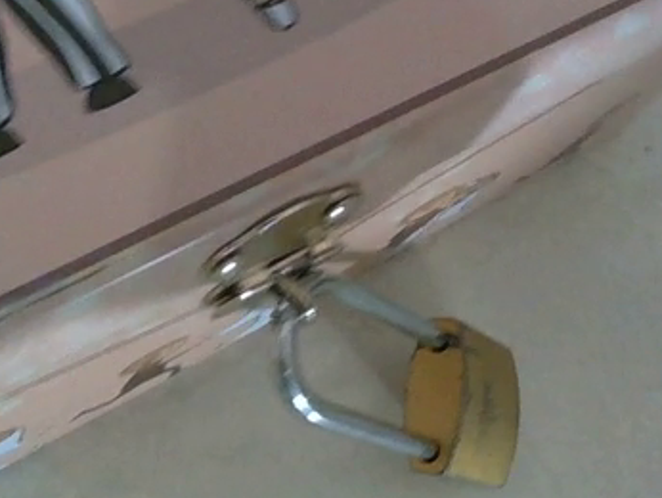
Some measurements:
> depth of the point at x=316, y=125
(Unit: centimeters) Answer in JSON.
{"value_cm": 8.8}
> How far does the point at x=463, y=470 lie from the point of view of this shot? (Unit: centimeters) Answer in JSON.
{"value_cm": 14.7}
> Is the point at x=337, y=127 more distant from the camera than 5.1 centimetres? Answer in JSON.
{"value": true}
